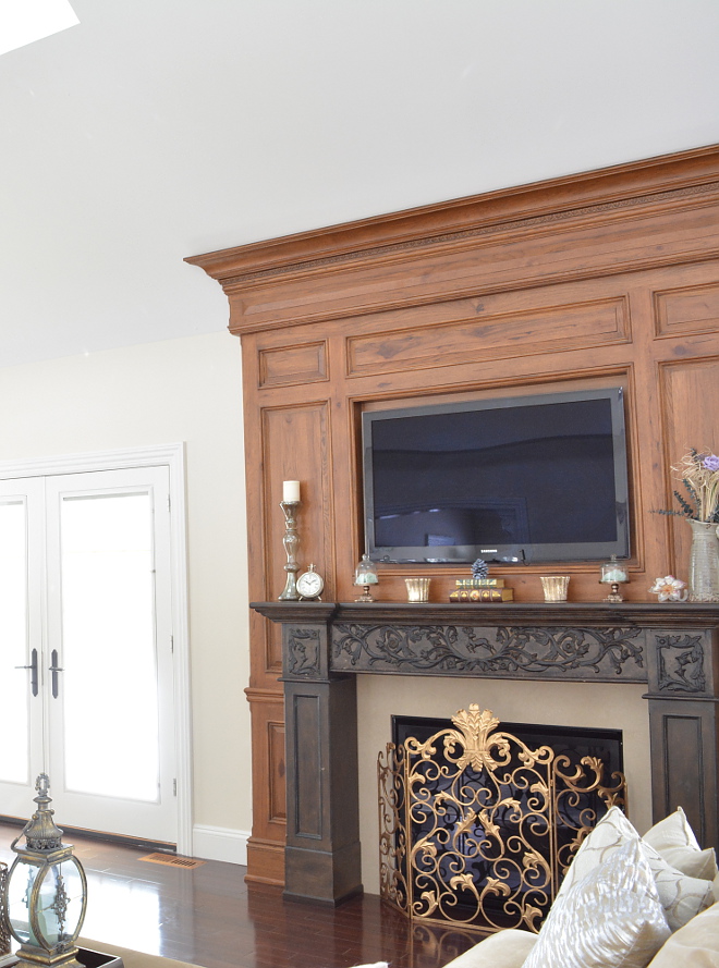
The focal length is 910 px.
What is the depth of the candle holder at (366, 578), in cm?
403.1
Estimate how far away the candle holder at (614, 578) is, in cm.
348.8
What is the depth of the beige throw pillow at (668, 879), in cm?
188.3
